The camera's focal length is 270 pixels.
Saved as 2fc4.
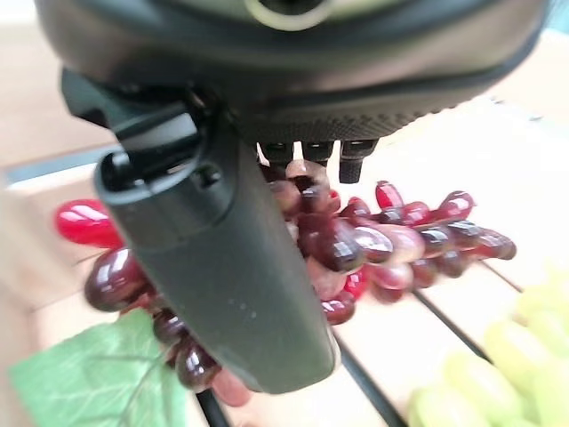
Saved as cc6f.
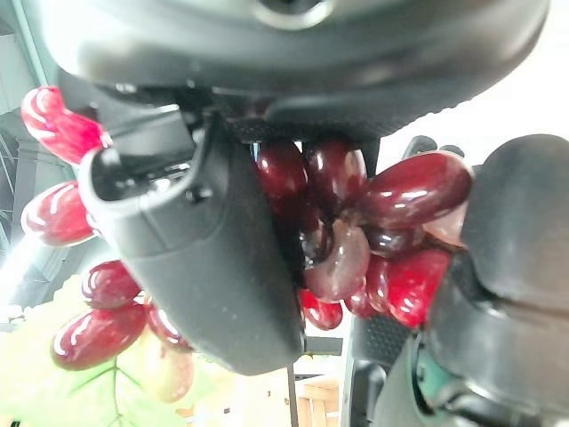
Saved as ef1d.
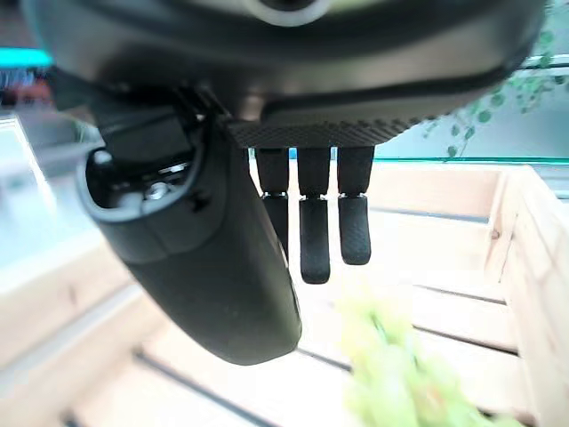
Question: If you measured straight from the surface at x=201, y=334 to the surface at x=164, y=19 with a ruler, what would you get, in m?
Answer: 0.074

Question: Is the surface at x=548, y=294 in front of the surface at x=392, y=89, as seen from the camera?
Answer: no

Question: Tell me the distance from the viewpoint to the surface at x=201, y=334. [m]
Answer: 0.078

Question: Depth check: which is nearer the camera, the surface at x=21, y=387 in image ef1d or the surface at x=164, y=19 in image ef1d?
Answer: surface at x=164, y=19 in image ef1d

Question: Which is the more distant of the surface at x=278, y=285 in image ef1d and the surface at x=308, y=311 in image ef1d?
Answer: surface at x=308, y=311 in image ef1d

